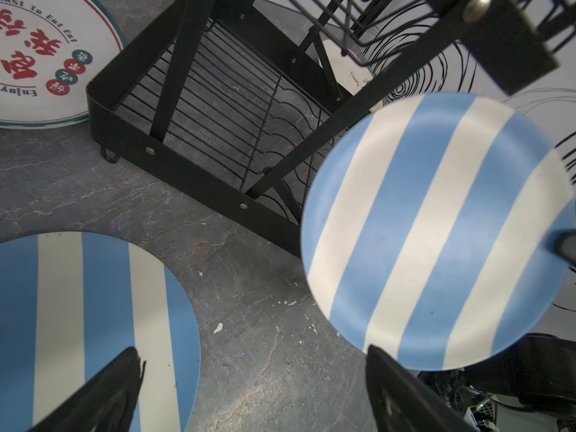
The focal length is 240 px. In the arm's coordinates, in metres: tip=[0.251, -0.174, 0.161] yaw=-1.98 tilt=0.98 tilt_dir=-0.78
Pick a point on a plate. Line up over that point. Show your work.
Plate: pixel (440, 198)
Spot straight below the gripper: (169, 346)
Offset right in the picture ≈ 0.148 m
Offset up in the picture ≈ 0.094 m
Picture right, in the arm's axes = (cos(yaw), sin(yaw)) = (cos(-1.98), sin(-1.98)) = (-0.398, -0.917)
Picture up, in the arm's axes = (-sin(yaw), cos(yaw)) = (0.917, -0.398)
Move = offset right × picture right + offset up × picture up = 0.148 × (-0.398, -0.917) + 0.094 × (0.917, -0.398) = (0.027, -0.173) m
New position = tip + move = (0.251, -0.174) + (0.027, -0.173) = (0.278, -0.347) m
Length of the move = √(0.027² + (-0.173)²) = 0.175 m
Lined up before moving (within 0.02 m)? 0.175 ≥ 0.02, so no
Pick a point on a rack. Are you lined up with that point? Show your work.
Rack: pixel (217, 105)
Spot straight below the gripper: (169, 346)
Offset right in the picture ≈ 0.024 m
Offset up in the picture ≈ 0.279 m
Picture right, in the arm's axes = (cos(yaw), sin(yaw)) = (cos(-1.98), sin(-1.98)) = (-0.398, -0.917)
Picture up, in the arm's axes = (-sin(yaw), cos(yaw)) = (0.917, -0.398)
Move = offset right × picture right + offset up × picture up = 0.024 × (-0.398, -0.917) + 0.279 × (0.917, -0.398) = (0.246, -0.133) m
New position = tip + move = (0.251, -0.174) + (0.246, -0.133) = (0.497, -0.307) m
Length of the move = √(0.246² + (-0.133)²) = 0.280 m
Lined up (within 0.02 m)? 0.280 ≥ 0.02, so no
